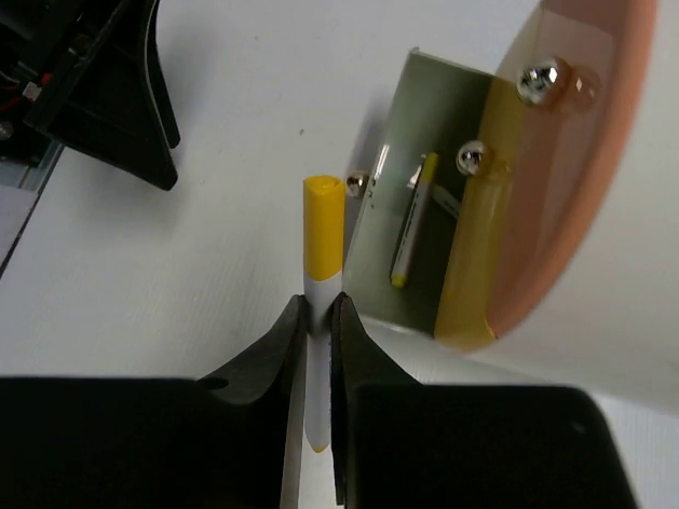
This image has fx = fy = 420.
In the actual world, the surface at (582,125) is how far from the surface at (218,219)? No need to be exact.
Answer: 30 centimetres
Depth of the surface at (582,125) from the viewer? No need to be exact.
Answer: 16 centimetres
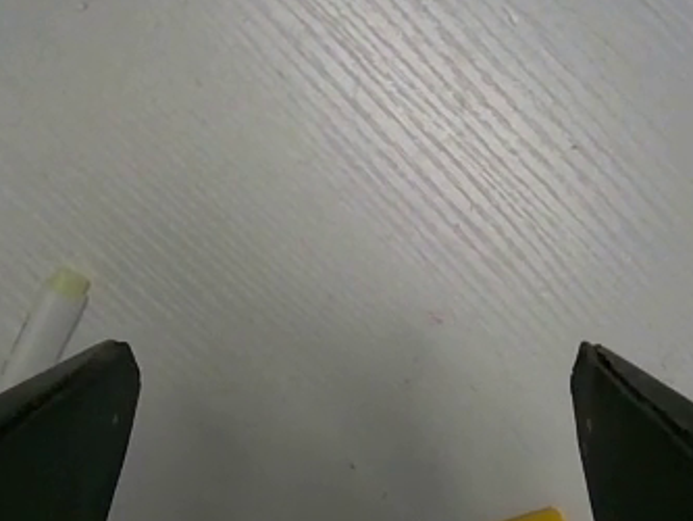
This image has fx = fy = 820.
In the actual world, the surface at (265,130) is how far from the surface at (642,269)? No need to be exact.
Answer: 12 centimetres
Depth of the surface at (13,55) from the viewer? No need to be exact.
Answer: 25 centimetres
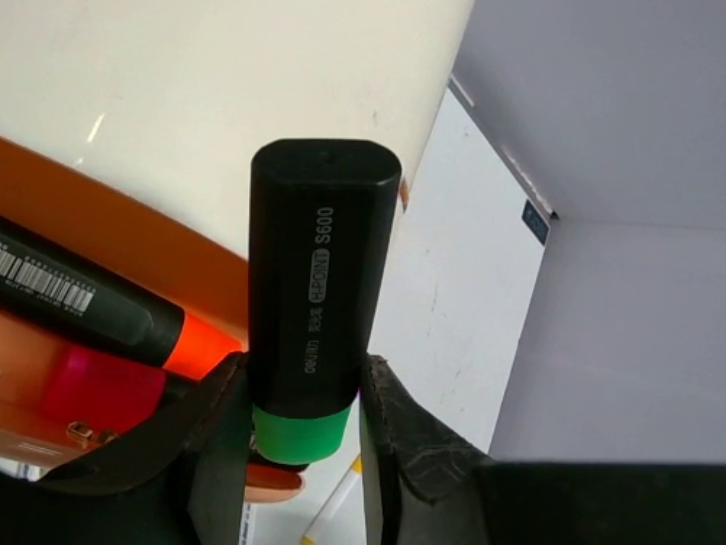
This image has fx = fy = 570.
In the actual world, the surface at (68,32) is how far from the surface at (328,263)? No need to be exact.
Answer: 8 centimetres
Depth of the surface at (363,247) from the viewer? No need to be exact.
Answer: 10 centimetres
